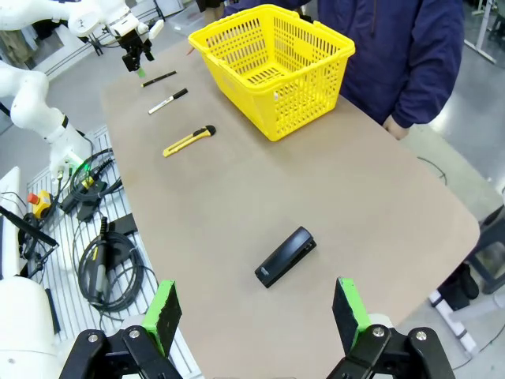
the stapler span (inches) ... 4.5
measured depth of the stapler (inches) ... 18.0
